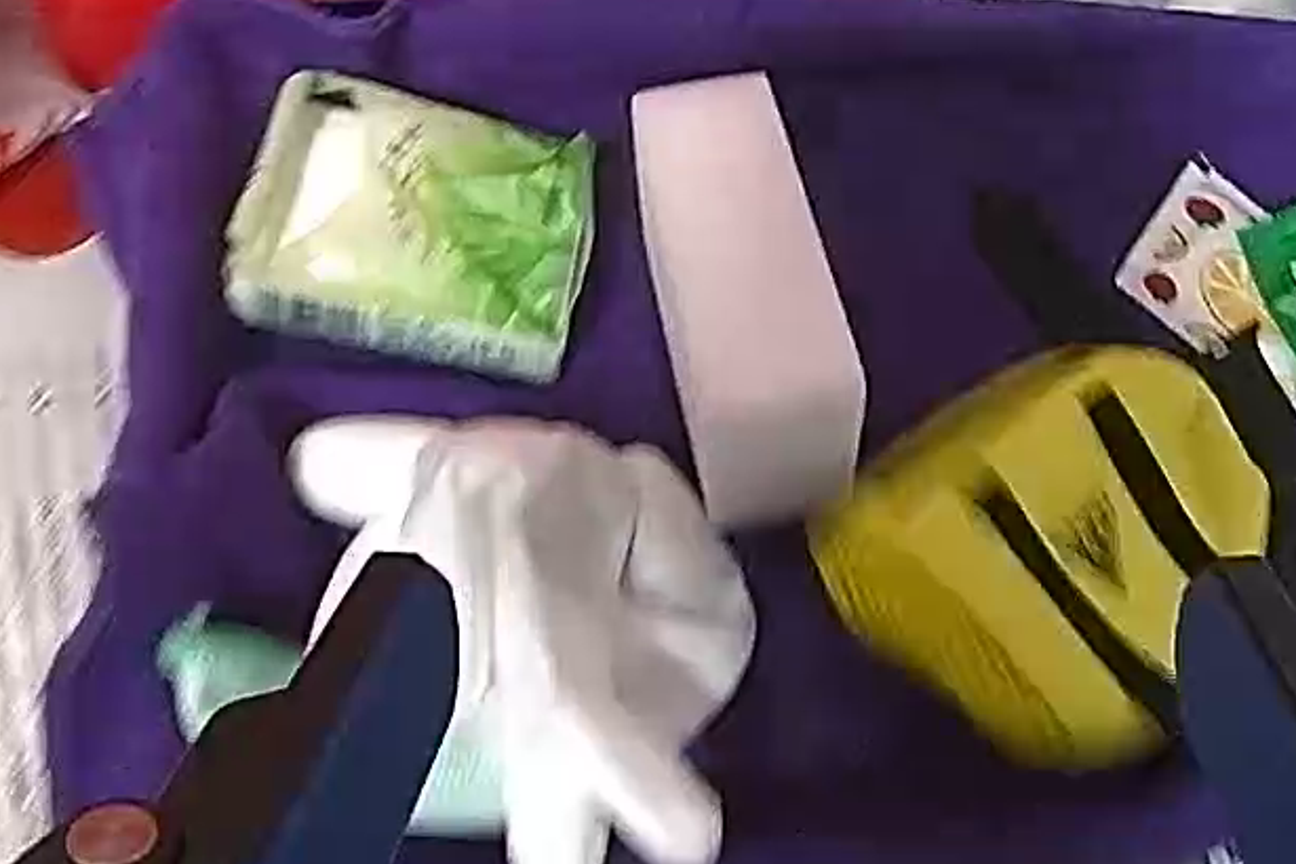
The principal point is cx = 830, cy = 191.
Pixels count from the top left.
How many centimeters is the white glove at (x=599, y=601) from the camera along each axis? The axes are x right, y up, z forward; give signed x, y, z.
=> (-4.0, -6.7, 23.3)
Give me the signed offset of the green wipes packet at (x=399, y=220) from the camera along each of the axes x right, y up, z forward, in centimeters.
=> (-8.7, 0.5, 26.1)
